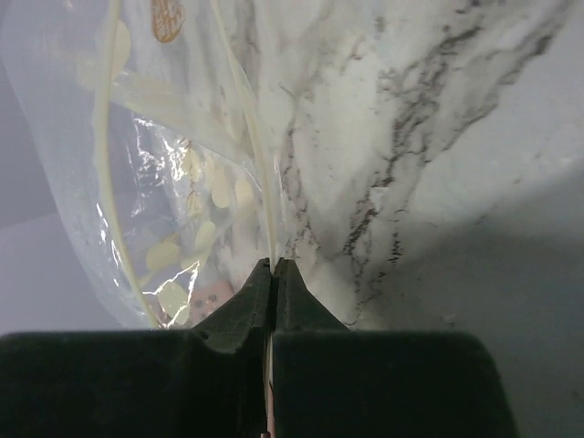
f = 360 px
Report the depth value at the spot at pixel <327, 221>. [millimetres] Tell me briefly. About 138 mm.
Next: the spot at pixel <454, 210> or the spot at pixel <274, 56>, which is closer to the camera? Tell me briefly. Pretty sure it's the spot at pixel <454, 210>.
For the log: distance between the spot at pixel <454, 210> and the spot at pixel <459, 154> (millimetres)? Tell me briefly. Roughly 13 mm.
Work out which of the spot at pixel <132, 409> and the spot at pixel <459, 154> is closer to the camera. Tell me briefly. The spot at pixel <132, 409> is nearer the lens.
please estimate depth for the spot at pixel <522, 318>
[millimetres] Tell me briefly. Looks like 73 mm.
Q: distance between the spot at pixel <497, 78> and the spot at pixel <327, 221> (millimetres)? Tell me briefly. Roughly 84 mm in a straight line.
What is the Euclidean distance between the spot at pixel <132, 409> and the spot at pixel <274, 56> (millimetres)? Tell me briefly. It's about 130 mm.
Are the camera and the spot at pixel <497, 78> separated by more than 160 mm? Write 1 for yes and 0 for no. 0
